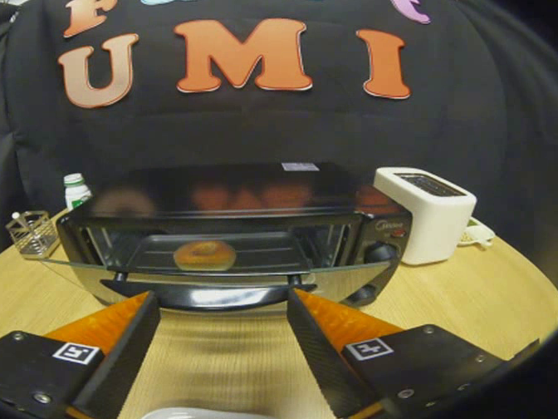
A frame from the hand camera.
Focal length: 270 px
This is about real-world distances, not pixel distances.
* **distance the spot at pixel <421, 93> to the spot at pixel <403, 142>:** 196 mm
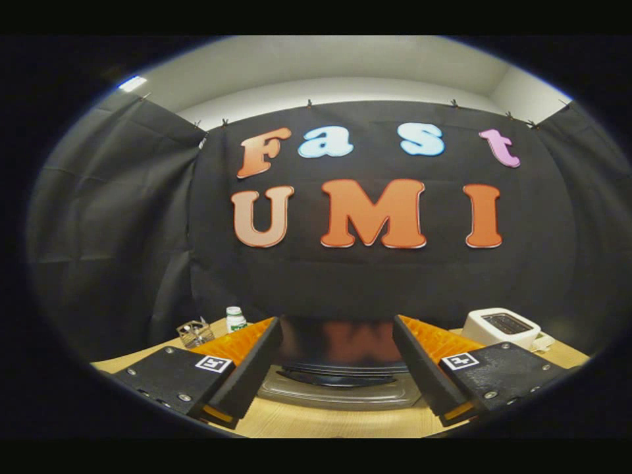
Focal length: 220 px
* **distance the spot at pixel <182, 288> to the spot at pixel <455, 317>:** 1262 mm
